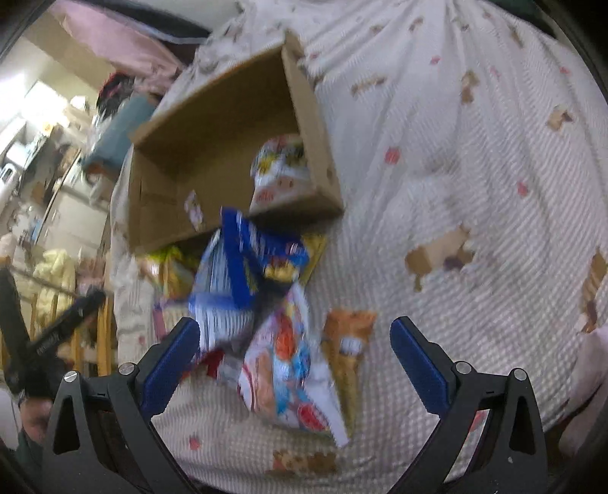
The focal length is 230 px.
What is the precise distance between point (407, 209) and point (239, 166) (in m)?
0.23

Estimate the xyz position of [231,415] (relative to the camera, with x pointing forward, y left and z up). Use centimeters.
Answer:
(20.7, 7.0, -18.2)

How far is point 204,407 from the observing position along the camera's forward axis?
224mm

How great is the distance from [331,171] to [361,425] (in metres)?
0.25

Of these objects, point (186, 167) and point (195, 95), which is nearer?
point (195, 95)

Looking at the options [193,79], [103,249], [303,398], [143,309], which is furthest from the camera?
[103,249]

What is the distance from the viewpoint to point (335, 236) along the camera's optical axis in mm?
227

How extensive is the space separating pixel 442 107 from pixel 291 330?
0.978ft

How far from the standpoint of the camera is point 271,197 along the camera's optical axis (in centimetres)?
23.8

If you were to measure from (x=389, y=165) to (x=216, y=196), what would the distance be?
24.0 cm

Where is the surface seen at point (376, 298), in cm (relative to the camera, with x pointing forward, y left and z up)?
(18.9, -7.0, -3.9)

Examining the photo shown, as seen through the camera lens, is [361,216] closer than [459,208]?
No

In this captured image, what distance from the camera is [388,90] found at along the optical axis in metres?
0.25

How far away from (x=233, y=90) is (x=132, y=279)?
42.4cm

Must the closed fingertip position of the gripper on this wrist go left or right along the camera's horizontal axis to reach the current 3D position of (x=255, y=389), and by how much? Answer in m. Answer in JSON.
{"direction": "left", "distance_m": 0.032}

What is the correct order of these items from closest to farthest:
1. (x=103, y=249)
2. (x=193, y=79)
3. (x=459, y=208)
1. (x=459, y=208)
2. (x=193, y=79)
3. (x=103, y=249)

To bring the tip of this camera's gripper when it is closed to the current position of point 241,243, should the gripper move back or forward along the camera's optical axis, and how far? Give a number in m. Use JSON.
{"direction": "forward", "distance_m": 0.047}

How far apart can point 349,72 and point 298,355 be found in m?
0.42

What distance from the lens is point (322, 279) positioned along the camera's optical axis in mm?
221

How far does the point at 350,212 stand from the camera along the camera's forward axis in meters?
0.23

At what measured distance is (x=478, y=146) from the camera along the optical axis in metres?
0.16

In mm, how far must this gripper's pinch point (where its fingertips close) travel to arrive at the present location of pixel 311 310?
90

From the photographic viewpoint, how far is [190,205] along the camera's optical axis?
1.123 ft

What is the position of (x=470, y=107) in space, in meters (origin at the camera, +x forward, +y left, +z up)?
(0.169, -0.199, 0.164)

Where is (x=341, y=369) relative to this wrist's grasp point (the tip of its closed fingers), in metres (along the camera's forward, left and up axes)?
(0.037, -0.036, -0.057)

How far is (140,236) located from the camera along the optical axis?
292 millimetres
